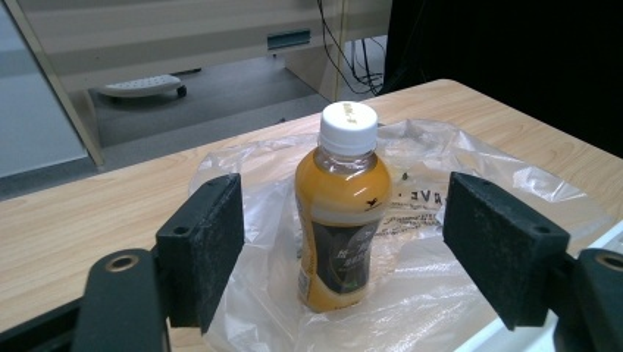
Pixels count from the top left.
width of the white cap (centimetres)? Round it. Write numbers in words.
three centimetres
